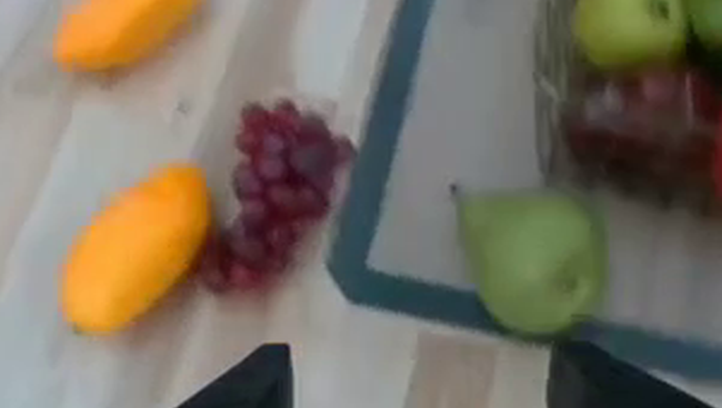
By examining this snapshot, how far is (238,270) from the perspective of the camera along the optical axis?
448 millimetres

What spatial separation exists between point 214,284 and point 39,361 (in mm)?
115

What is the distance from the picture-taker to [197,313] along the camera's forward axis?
467mm

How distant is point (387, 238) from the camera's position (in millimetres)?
485

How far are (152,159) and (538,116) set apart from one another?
0.841 ft

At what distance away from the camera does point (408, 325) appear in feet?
1.511

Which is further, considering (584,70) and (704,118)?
(584,70)

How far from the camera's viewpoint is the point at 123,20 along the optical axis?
509 mm

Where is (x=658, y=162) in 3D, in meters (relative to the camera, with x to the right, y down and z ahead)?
(0.175, -0.024, 0.461)

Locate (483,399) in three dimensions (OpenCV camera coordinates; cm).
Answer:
(7.0, 11.2, 44.1)

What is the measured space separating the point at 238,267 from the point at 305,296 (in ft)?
0.154

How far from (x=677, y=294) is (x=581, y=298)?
0.290ft

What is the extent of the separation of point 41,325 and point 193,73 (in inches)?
7.74

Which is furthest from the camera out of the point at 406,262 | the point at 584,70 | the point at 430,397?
the point at 584,70

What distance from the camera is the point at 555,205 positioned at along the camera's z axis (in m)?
0.417

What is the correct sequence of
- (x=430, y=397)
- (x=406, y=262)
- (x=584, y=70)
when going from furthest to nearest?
(x=584, y=70) → (x=406, y=262) → (x=430, y=397)

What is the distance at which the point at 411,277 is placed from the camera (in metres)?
0.474

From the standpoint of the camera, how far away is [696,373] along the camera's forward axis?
444 mm

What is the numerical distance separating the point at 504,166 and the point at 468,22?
0.115 metres

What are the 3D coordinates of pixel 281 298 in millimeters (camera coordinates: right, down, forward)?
(-48, 58, 469)

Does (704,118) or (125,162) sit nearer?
(704,118)

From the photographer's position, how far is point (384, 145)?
1.684 ft

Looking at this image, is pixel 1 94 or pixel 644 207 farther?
pixel 1 94
